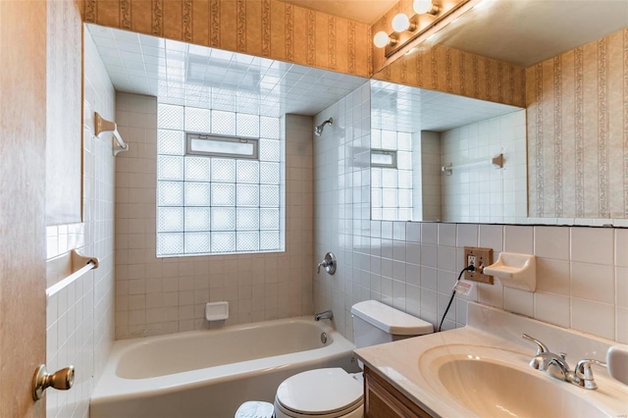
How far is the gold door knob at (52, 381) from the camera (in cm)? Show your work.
Edges: (32, 382), (73, 382)
Real size ≈ 8.6 cm
Size in the image = 73 − 32 = 41 px
Focal length ≈ 310 px
Depth = focal length × real size ÷ size in the image = 310 × 8.6 ÷ 41 = 65.0 cm
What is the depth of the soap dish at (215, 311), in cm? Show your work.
Edges: (204, 311), (229, 311)
Real size ≈ 19.1 cm
Size in the image = 229 − 204 = 25 px
Depth = focal length × real size ÷ size in the image = 310 × 19.1 ÷ 25 = 236.8 cm
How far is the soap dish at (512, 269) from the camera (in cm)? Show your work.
Edges: (483, 272), (536, 272)
Real size ≈ 18.1 cm
Size in the image = 536 − 483 = 53 px
Depth = focal length × real size ÷ size in the image = 310 × 18.1 ÷ 53 = 105.9 cm
